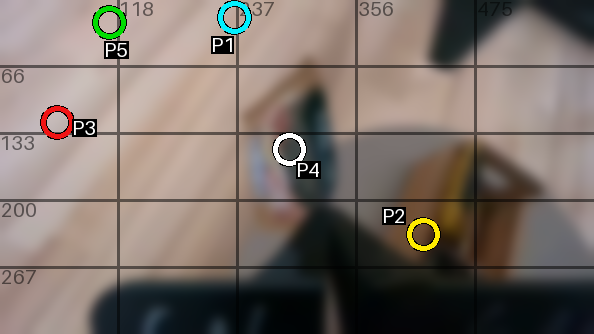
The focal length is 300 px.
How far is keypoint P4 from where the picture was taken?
about 11.8 centimetres
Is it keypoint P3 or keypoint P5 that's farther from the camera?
keypoint P5
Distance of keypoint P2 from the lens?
about 19.9 centimetres
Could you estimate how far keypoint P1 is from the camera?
about 27.3 centimetres
